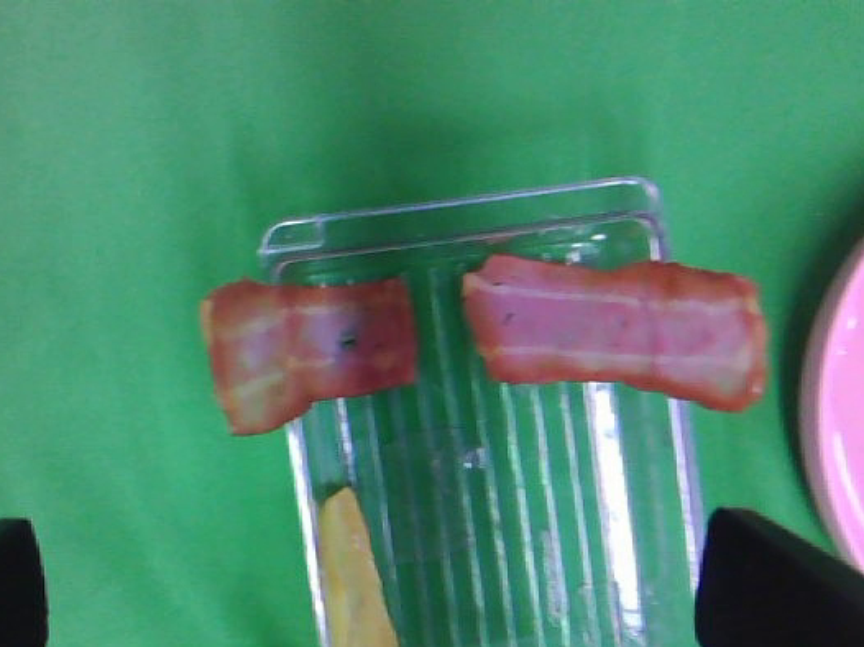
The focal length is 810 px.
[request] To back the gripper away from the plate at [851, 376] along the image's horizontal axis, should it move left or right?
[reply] left
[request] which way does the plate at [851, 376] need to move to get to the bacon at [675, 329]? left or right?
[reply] left
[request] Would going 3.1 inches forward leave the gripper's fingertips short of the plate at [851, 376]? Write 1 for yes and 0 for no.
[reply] 1
